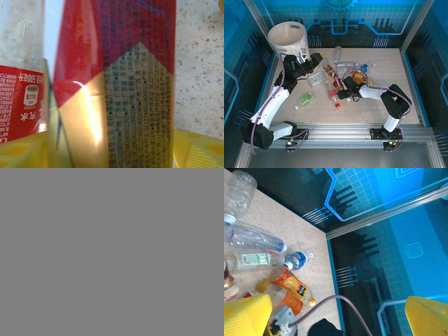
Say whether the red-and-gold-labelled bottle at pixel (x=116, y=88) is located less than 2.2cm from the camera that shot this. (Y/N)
N
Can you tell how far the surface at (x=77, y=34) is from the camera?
5.3cm
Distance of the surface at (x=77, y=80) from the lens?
5.4cm
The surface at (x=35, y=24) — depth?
12.6cm
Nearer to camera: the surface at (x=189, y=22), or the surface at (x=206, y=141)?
the surface at (x=206, y=141)
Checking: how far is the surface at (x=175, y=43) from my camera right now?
10.9cm
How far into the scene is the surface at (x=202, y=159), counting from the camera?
6.3cm
